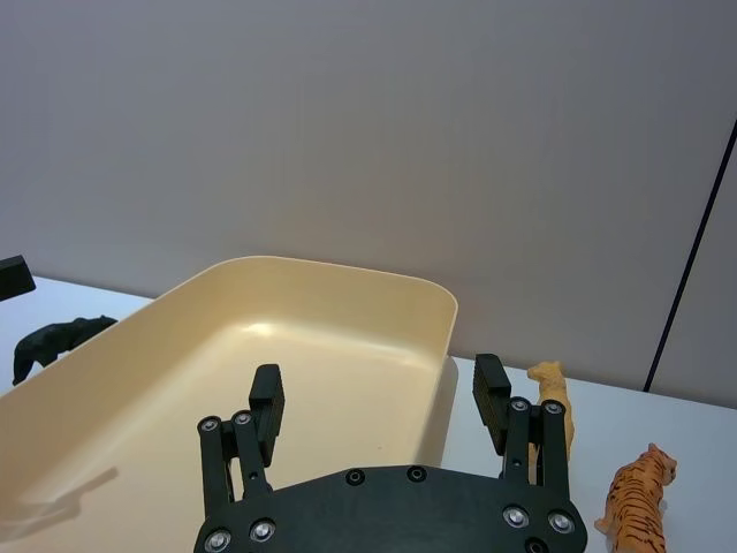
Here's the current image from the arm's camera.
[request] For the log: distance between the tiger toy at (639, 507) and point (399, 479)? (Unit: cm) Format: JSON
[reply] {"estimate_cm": 21.3}
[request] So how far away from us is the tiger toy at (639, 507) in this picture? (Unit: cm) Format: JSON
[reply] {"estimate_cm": 25.0}
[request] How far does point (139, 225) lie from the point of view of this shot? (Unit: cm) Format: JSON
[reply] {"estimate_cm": 51.4}
